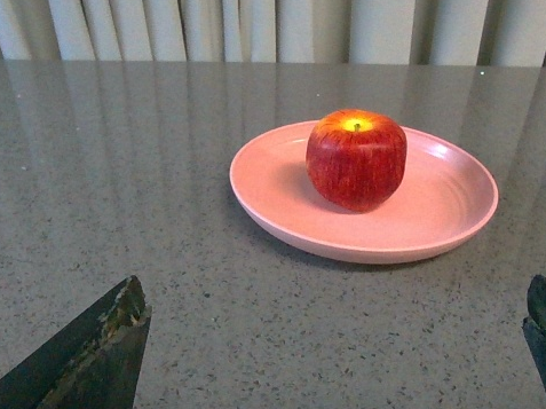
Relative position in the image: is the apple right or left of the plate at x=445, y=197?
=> left
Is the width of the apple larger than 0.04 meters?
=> Yes.
